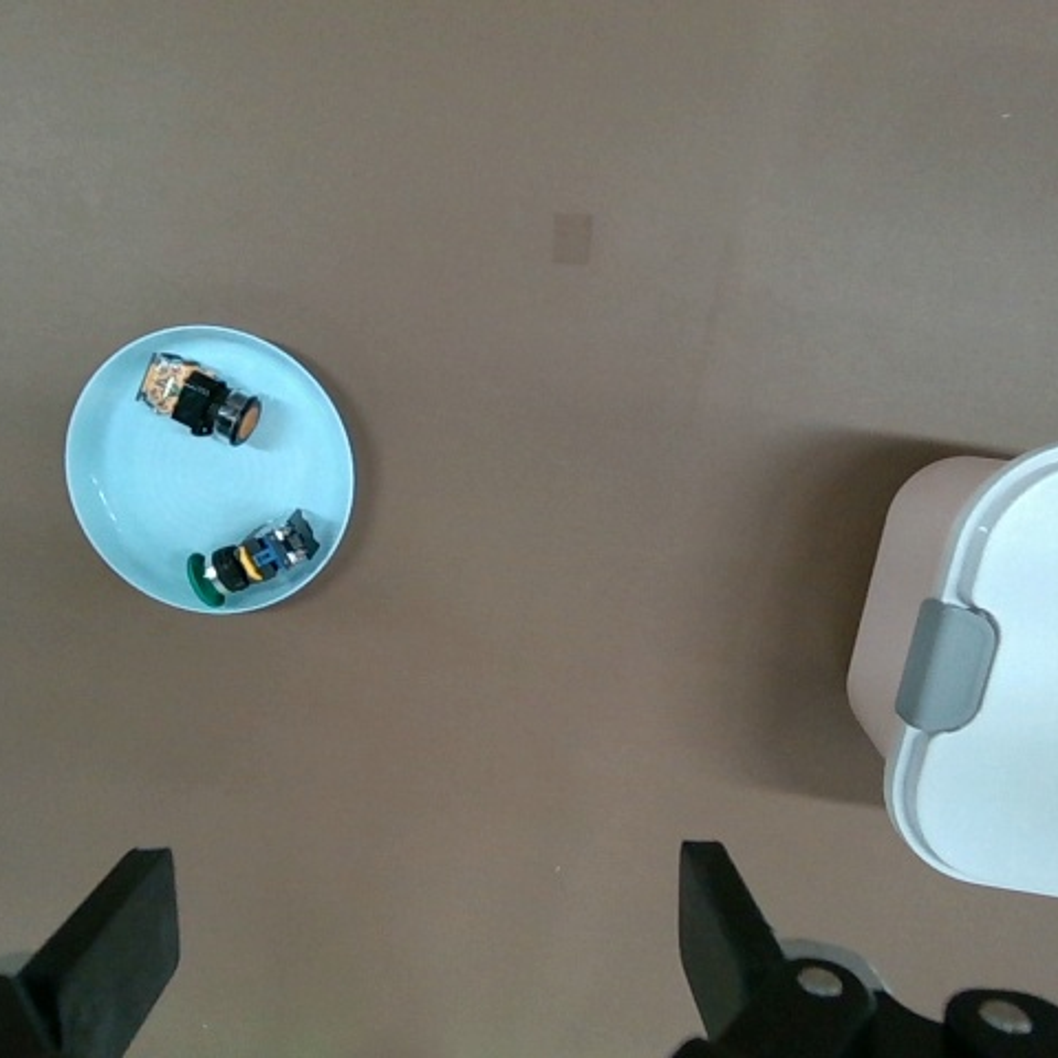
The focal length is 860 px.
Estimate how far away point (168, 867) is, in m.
0.15
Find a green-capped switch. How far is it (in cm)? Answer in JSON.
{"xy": [254, 563], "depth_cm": 53.2}
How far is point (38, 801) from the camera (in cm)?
61.4
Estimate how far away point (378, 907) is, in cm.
62.7
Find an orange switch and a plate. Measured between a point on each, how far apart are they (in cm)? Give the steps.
Orange switch: at (201, 402), depth: about 51.6 cm
Plate: at (128, 497), depth: about 55.9 cm
Difference across the image: about 8.3 cm
Depth difference = 55.9 - 51.6 = 4.3 cm
Distance = sqrt(difference across the image^2 + depth difference^2) = sqrt(8.3^2 + 4.3^2) = 9.3 cm
